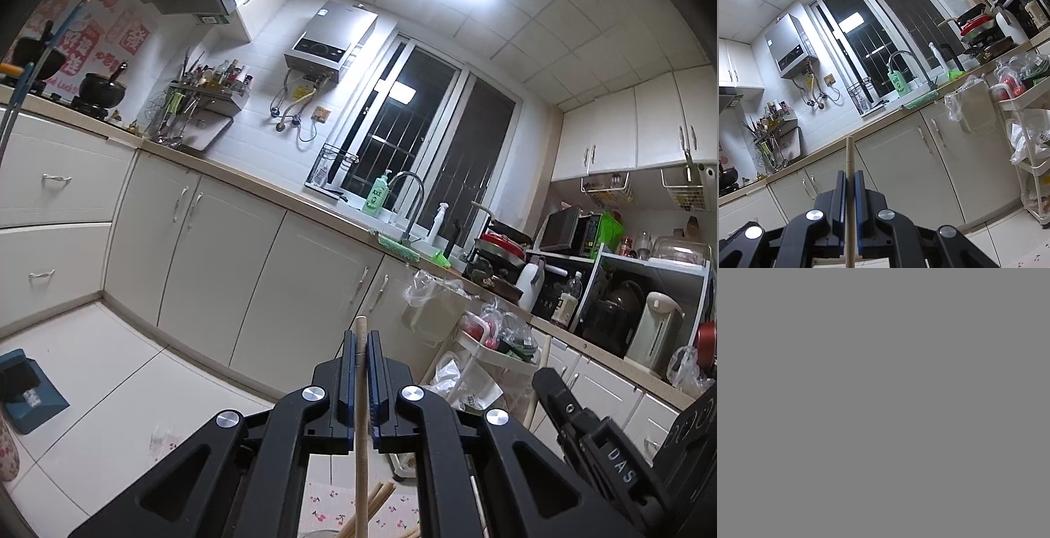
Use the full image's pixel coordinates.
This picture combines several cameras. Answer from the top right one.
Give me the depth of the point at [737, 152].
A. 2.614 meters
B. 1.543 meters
B.
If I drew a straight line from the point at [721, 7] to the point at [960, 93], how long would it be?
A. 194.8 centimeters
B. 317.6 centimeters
A.
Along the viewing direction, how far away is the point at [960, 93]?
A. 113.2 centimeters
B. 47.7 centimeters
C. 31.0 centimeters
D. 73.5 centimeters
D.
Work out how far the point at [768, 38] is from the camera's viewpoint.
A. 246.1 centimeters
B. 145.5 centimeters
B.
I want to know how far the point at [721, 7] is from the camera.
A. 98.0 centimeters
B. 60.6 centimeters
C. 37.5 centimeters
A.
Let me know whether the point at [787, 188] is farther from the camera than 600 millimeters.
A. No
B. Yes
B.
